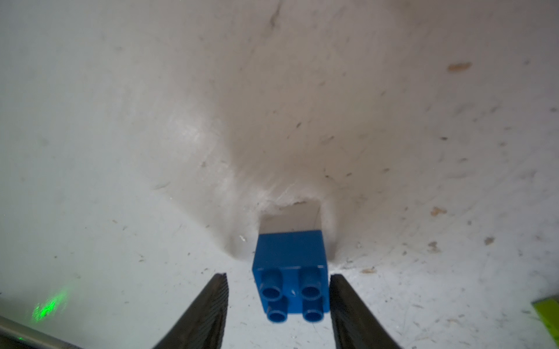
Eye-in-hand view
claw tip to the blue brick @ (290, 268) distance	22 millimeters
